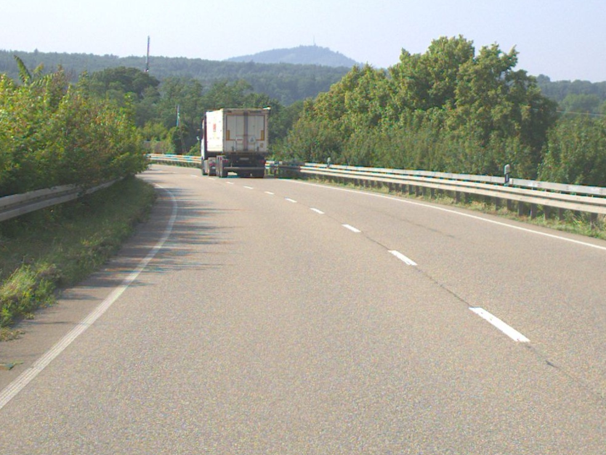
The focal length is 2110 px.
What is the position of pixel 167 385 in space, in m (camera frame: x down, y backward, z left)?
(1.02, -13.81, 0.89)

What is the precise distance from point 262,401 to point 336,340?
13.4 feet

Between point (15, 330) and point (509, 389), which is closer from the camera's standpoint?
point (509, 389)

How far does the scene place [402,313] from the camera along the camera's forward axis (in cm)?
1976

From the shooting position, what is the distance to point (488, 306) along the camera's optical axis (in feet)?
68.0

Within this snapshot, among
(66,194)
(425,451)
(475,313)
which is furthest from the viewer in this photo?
(66,194)

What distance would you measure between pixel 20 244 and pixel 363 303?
274 inches

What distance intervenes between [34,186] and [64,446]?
57.4ft

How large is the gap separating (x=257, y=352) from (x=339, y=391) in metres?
2.60

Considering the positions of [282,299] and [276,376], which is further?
[282,299]

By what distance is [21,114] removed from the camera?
29209mm

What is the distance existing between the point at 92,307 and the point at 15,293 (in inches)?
63.5

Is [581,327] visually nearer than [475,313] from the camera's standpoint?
Yes

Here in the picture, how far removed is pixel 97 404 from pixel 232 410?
2.97 feet

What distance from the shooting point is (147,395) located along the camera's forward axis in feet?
43.5

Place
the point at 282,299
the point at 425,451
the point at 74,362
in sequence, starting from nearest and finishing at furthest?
the point at 425,451, the point at 74,362, the point at 282,299

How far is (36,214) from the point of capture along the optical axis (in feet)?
101

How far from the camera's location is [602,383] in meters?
13.9

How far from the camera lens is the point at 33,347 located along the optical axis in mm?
16474

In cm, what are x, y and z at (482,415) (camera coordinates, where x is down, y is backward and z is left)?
(108, -1225, -104)

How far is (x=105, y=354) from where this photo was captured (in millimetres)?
15857

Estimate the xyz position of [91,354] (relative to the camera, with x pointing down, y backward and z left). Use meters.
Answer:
(0.94, -15.77, 1.58)

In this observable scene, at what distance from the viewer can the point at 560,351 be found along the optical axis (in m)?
16.2
